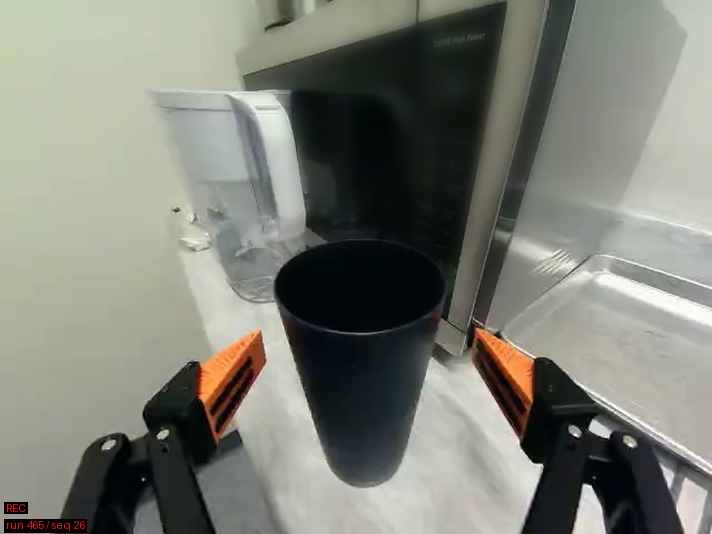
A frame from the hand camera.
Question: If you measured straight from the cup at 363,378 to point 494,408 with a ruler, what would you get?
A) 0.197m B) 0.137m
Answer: A) 0.197m

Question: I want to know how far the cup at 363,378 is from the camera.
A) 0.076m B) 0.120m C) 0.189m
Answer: B) 0.120m

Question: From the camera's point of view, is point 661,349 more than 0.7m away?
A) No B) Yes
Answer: A) No

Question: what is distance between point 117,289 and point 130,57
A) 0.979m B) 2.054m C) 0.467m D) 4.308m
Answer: C) 0.467m

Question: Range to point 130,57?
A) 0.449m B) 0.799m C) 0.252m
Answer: A) 0.449m

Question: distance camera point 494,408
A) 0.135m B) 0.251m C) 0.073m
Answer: B) 0.251m

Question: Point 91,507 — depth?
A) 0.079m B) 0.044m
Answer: A) 0.079m

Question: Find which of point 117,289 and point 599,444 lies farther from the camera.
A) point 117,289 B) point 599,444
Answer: A) point 117,289

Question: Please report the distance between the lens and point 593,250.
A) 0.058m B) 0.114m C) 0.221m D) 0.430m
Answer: D) 0.430m

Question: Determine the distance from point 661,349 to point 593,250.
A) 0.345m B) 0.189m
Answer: B) 0.189m

